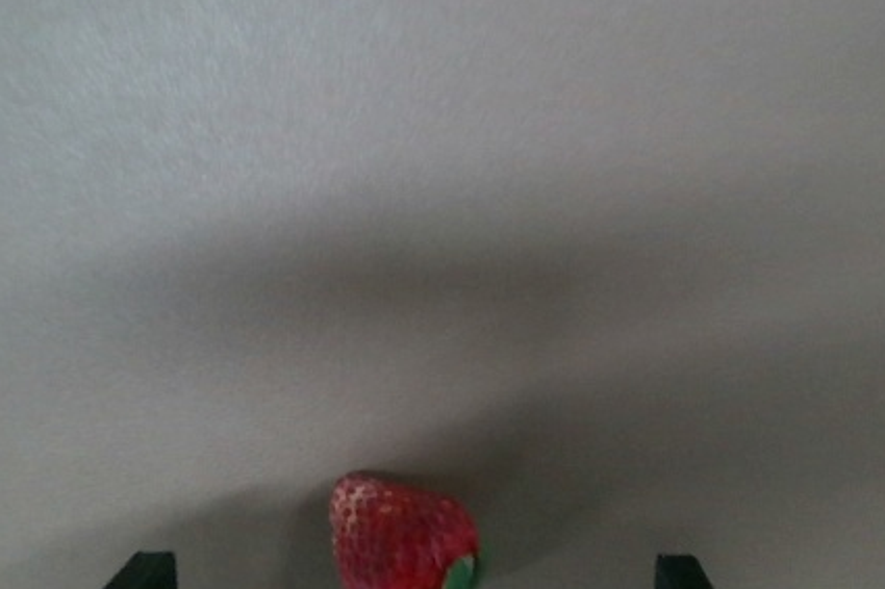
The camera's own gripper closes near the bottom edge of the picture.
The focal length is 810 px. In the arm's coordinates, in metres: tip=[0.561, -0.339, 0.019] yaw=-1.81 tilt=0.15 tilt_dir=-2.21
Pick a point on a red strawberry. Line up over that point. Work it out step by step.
Red strawberry: at (405, 540)
Where the gripper would land: (418, 572)
Gap right in the picture: about -0.003 m
Gap up in the picture: about 0.007 m
Picture right, in the arm's axes = (cos(yaw), sin(yaw)) = (cos(-1.81), sin(-1.81)) = (-0.237, -0.972)
Picture up, in the arm's axes = (-sin(yaw), cos(yaw)) = (0.972, -0.237)
Move = gap right * picture right + gap up * picture up = -0.003 * (-0.237, -0.972) + 0.007 * (0.972, -0.237) = (0.008, 0.001) m
Goal = tip + move = (0.561, -0.339) + (0.008, 0.001) = (0.569, -0.338) m
Length of the move = sqrt(0.008^2 + 0.001^2) = 0.008 m
Lined up already (within 0.02 m)? 0.008 < 0.02, so yes
